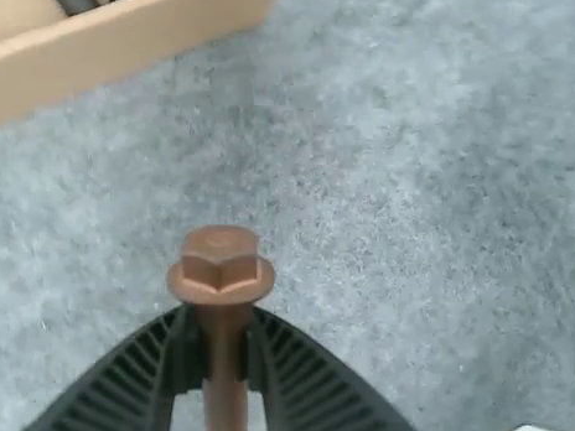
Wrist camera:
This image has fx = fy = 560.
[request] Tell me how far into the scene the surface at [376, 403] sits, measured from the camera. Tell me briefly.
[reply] Somewhere near 9.2 centimeters.
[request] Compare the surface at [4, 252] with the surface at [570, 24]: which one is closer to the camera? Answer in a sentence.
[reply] That's the surface at [4, 252].
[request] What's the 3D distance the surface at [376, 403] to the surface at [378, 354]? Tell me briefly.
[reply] Best guess: 22.8 centimeters.
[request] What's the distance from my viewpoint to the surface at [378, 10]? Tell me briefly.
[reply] 34.2 centimeters or so.
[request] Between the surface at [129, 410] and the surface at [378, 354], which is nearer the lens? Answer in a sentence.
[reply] I'd say the surface at [129, 410].
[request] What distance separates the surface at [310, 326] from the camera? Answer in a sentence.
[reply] The surface at [310, 326] sits about 30.7 centimeters away.
